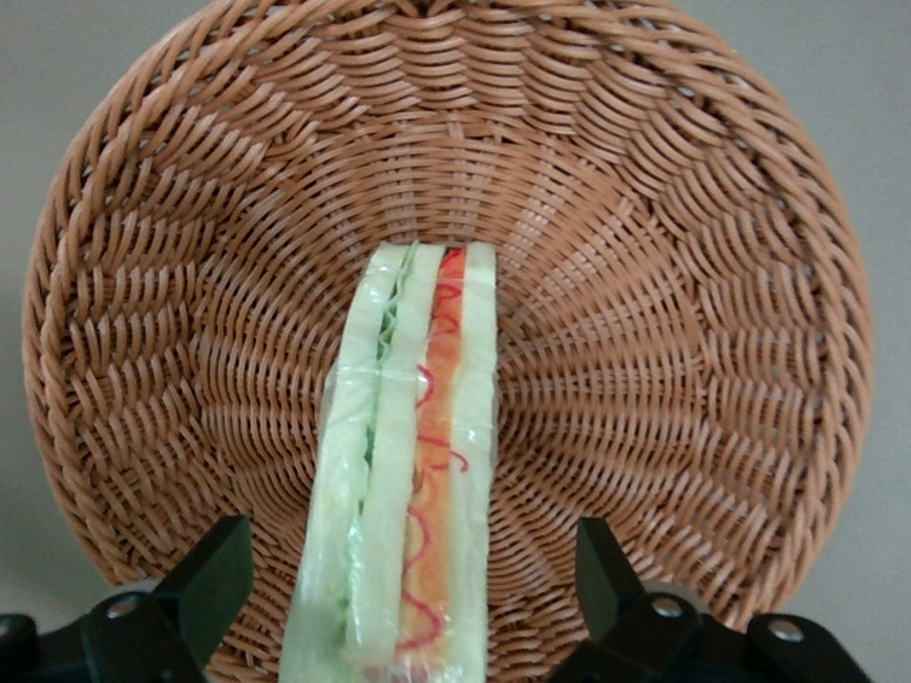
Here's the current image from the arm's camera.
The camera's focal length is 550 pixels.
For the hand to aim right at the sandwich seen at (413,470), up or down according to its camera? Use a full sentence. Seen from the hand camera, aiming at the sandwich seen at (413,470) calls for a shift up.
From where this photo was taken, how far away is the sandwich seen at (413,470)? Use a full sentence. Along the camera's viewing axis, the sandwich seen at (413,470) is 154 millimetres out.
